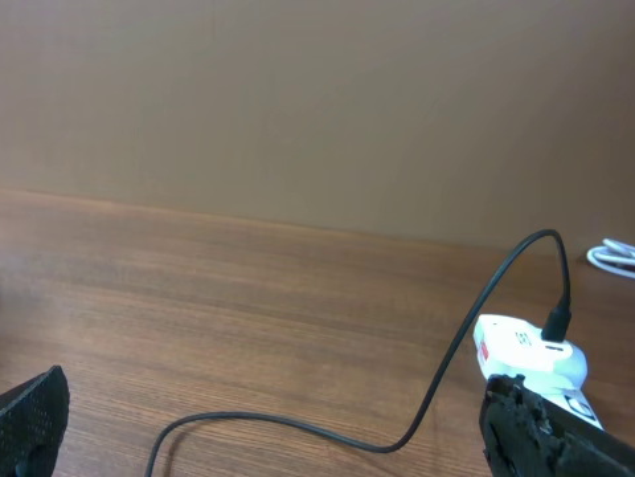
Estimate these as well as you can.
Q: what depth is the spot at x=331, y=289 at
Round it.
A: 48 centimeters.
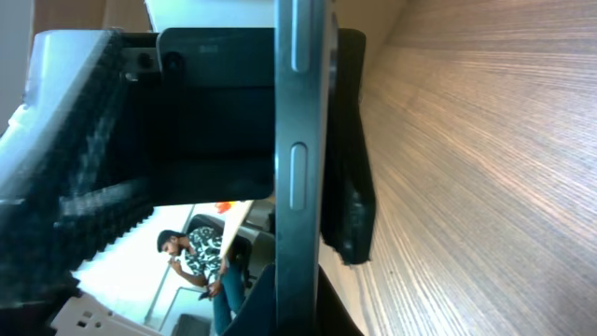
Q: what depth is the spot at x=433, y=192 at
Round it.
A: 38 centimeters.
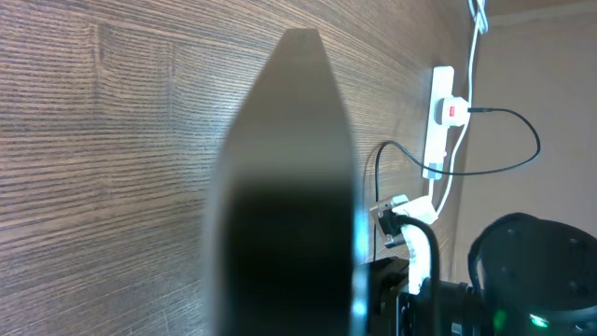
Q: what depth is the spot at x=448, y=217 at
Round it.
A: 77 centimeters.
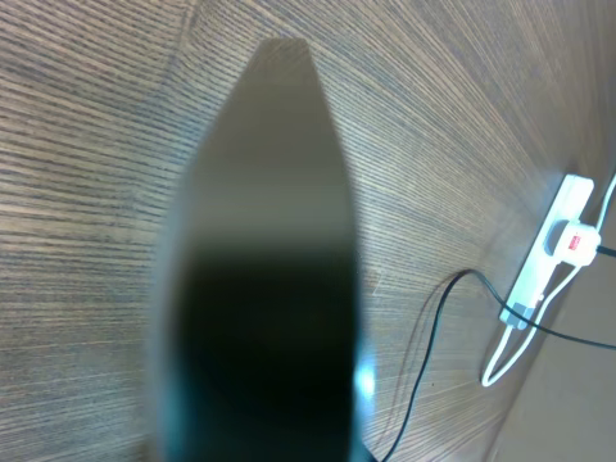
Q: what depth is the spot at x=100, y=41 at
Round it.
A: 12 centimeters.
